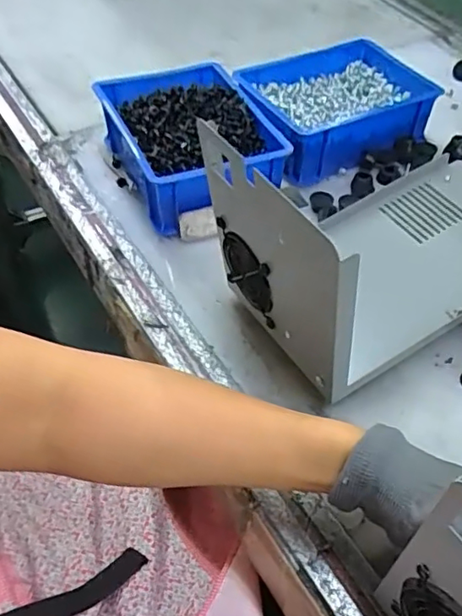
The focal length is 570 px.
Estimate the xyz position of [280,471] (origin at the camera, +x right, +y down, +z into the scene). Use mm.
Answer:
(29, 97, 319)

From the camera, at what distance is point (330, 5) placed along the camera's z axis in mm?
975

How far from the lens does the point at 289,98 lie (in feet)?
2.32

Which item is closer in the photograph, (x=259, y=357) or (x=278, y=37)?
(x=259, y=357)

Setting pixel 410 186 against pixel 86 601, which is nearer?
pixel 86 601

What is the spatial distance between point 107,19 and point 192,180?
1.747 feet

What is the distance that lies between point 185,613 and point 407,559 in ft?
0.81

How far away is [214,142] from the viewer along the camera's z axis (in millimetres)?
397

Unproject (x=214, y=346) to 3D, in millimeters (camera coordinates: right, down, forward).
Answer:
(-13, 38, 488)

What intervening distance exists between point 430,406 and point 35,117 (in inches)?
22.56

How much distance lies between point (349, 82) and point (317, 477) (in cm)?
56.3

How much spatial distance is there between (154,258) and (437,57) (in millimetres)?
586

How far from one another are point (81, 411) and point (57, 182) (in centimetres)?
39.1

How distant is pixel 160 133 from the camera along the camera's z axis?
1.990ft

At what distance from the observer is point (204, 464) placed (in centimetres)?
32.3

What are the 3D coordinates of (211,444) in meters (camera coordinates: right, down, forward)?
(-0.011, 0.081, 0.320)

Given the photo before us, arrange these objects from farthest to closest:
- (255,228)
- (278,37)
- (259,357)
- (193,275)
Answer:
(278,37) > (193,275) > (259,357) > (255,228)

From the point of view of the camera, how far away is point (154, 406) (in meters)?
0.33

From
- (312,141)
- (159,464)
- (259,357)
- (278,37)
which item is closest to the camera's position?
(159,464)

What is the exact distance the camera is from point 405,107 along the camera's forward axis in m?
0.64

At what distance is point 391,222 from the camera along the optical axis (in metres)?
0.56

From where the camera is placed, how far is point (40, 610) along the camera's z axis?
40.0 cm

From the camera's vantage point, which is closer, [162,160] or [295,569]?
[295,569]
